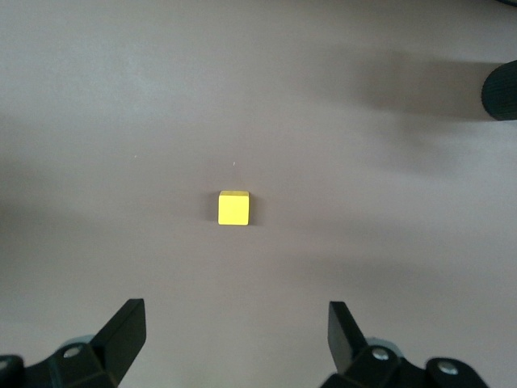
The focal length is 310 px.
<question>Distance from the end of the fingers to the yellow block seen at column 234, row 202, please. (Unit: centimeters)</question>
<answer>approx. 35.6 centimeters</answer>
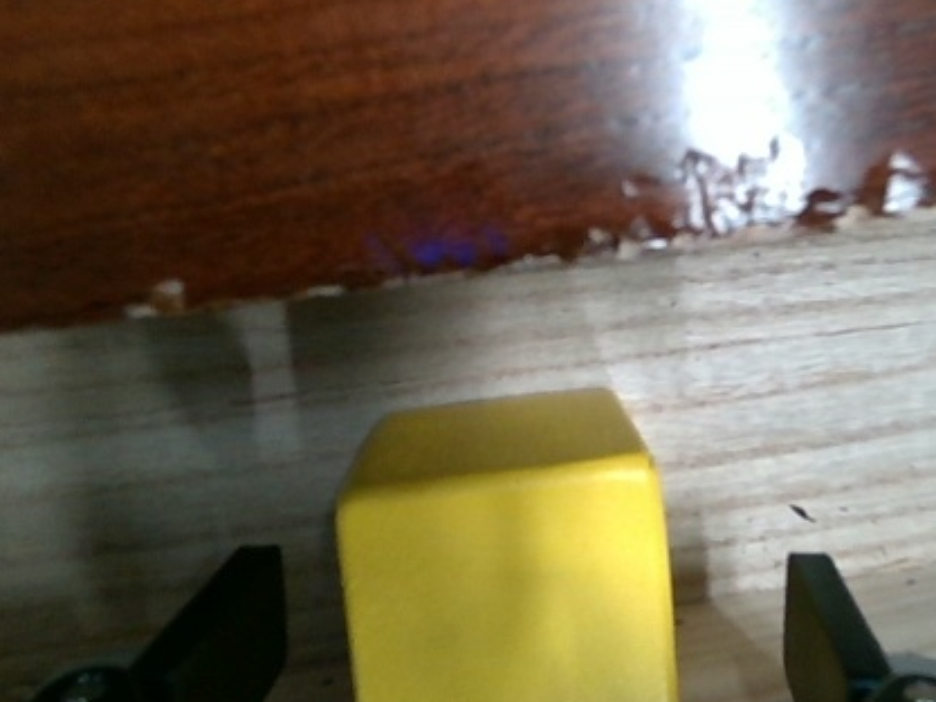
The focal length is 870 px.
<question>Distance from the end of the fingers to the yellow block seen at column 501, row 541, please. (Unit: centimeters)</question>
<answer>approx. 3.7 centimeters</answer>
